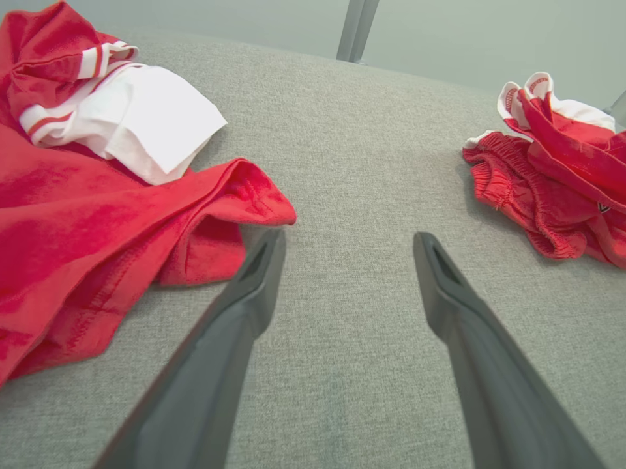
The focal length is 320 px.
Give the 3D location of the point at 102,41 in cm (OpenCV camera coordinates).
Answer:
(-16.4, -15.0, 24.6)

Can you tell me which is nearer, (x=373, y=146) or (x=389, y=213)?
(x=389, y=213)

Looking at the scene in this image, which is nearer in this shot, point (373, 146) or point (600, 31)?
point (373, 146)

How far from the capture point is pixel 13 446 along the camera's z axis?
130mm

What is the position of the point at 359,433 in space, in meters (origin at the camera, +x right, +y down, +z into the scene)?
(0.023, 0.100, 0.159)

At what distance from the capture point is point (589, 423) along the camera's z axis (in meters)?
0.19

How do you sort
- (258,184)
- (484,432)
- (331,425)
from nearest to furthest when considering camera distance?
(484,432), (331,425), (258,184)

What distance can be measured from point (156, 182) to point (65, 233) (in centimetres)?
5.4

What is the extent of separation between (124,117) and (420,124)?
261 mm

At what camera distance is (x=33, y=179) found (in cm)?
16.9

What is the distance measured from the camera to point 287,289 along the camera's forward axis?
187 mm

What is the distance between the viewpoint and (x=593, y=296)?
0.23 m

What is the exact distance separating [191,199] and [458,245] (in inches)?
7.18

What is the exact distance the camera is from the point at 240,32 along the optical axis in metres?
0.60

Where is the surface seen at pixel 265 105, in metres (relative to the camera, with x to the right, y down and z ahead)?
(-0.042, -0.114, 0.282)

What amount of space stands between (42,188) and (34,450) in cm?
12.3

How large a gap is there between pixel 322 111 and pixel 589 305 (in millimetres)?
273

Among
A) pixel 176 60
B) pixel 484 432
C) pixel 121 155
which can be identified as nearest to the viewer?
pixel 484 432

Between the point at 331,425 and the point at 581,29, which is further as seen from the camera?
the point at 581,29

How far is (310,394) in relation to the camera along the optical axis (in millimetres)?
163

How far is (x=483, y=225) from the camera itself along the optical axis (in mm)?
246

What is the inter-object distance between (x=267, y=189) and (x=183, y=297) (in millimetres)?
80

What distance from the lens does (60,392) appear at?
0.468ft
